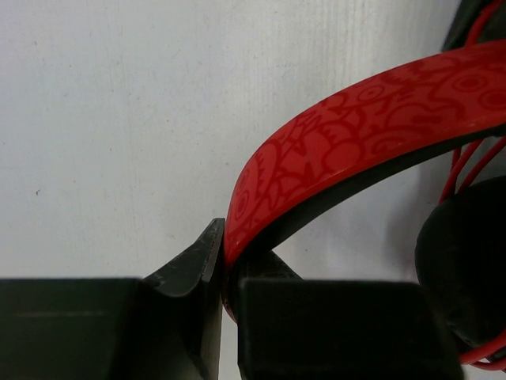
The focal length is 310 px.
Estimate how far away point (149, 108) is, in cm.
24.1
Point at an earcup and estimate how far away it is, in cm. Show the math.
Position in the image: (461, 245)
Edge pixels: (460, 194), (460, 337)
Span in pixels = 337 - 194 = 143 px
Real span ≈ 6.9 cm
Depth = focal length · real span / span in pixels = 310 · 6.9 / 143 = 15.0 cm
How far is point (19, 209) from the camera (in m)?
0.360
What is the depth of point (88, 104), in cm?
26.6
